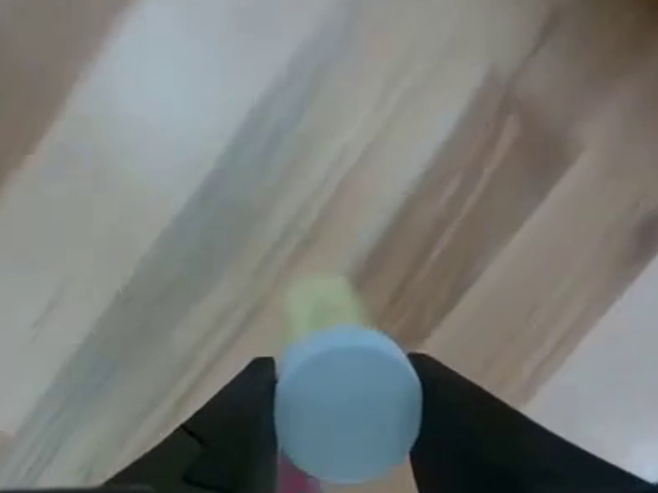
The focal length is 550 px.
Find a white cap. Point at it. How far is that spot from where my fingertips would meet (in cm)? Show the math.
Where the fingertips would meet: at (336, 383), depth ~ 11.0 cm
White cap: at (350, 391), depth ~ 9.1 cm
Ahead = object depth - fingertip depth = 9.1 - 11.0 = -1.9 cm
Right of the fingertips ~ 0.1 cm
Down from the fingertips ~ -0.2 cm
Straight-line distance = sqrt(ahead**2 + right**2 + down**2) = sqrt((-1.9)**2 + 0.1**2 + (-0.2)**2) = 1.9 cm
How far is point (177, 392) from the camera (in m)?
0.175
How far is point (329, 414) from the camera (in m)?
0.092
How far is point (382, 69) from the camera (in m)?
0.159
